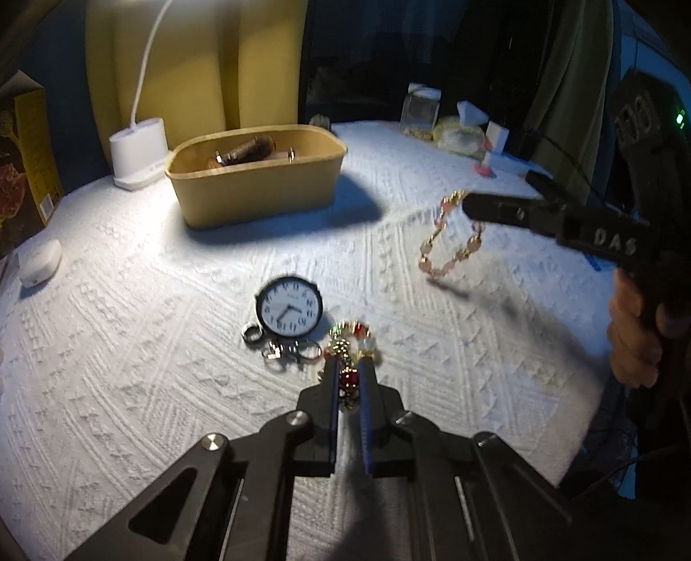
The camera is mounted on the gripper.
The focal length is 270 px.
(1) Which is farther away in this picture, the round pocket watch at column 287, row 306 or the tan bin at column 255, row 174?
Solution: the tan bin
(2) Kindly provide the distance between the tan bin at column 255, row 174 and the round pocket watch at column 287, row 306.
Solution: 0.11 m
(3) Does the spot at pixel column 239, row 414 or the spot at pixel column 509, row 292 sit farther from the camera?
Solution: the spot at pixel column 509, row 292
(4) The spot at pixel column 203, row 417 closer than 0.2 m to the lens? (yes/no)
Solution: yes
